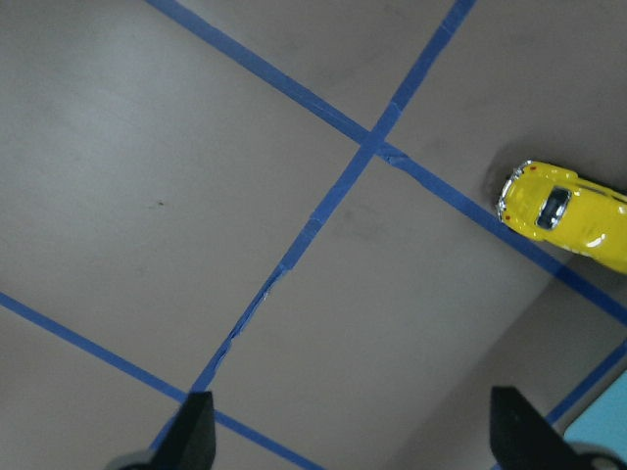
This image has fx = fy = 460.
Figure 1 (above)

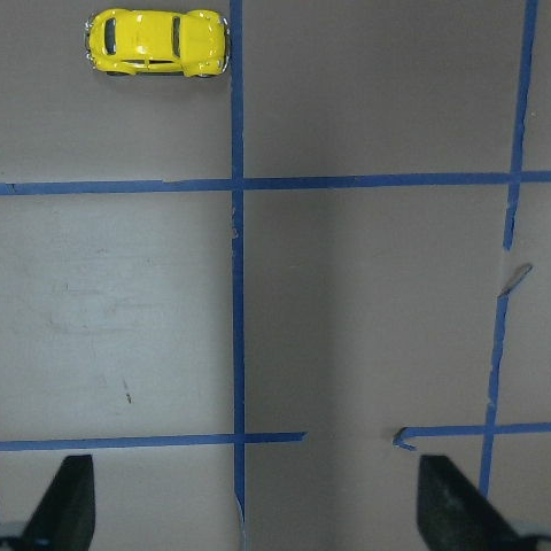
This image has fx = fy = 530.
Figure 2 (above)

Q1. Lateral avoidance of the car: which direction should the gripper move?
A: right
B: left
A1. A

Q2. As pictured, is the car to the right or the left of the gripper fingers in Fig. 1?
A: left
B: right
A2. B

